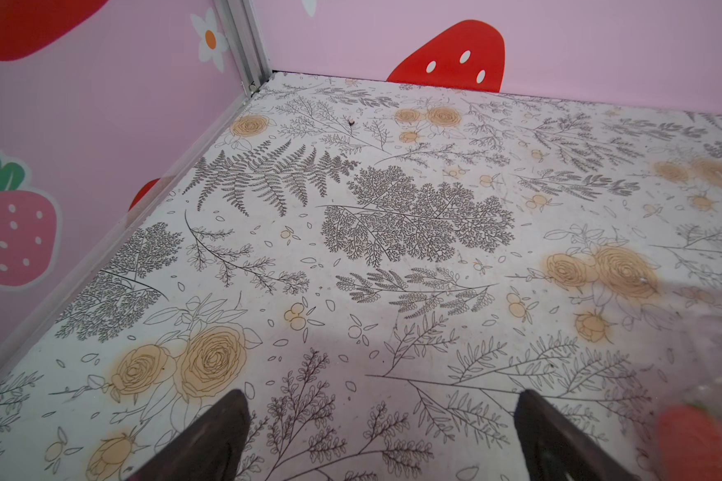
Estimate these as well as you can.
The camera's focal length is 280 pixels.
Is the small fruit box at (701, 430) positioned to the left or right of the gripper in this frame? Confirmed: right.
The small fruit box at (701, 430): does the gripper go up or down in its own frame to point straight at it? It's down in the gripper's frame.
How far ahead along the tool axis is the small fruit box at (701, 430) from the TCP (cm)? Close to 0.6 centimeters.
